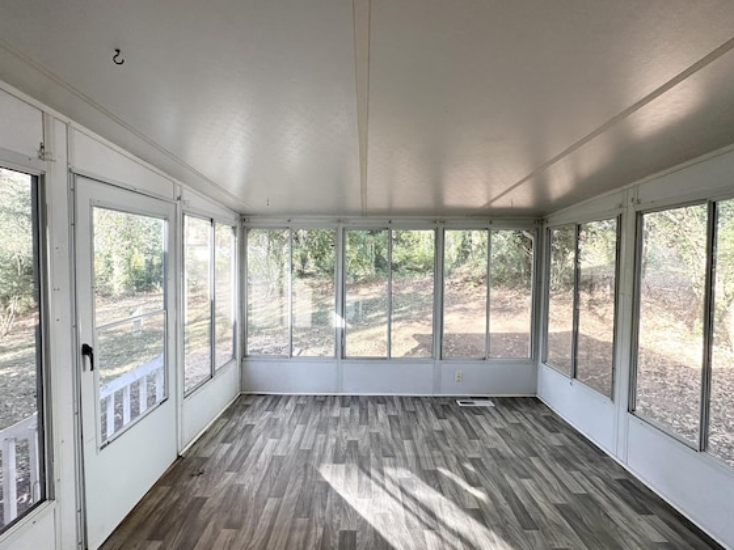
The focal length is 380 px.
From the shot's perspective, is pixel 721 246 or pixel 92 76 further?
pixel 721 246

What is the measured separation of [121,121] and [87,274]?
923 millimetres

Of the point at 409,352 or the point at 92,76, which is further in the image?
the point at 409,352

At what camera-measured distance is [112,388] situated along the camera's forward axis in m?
2.47

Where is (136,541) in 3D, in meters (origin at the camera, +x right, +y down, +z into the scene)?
(-1.45, 1.68, 2.38)

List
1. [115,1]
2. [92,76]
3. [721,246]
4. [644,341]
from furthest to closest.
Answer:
[644,341] → [721,246] → [92,76] → [115,1]

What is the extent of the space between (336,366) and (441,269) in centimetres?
199

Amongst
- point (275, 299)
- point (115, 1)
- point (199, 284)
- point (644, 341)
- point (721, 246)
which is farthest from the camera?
point (275, 299)

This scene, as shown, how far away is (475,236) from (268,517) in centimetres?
413

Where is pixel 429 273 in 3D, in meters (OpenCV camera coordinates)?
(0.87, -0.03, 5.33)

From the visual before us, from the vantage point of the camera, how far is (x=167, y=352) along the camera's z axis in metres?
3.15

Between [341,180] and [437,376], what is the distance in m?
3.34

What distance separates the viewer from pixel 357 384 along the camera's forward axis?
5283 millimetres

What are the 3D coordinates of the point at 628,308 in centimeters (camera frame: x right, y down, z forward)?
(234, 30, 345)

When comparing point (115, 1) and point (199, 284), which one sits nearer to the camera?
point (115, 1)

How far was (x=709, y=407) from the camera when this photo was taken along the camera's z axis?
263 centimetres

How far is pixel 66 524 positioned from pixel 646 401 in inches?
163

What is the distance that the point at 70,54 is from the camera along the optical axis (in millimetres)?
1184

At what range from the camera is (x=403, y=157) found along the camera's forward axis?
2376 millimetres

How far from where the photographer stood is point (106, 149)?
227cm

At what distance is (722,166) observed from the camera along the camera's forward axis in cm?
246

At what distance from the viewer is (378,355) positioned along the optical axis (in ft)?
17.5

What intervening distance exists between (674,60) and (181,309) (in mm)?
3583
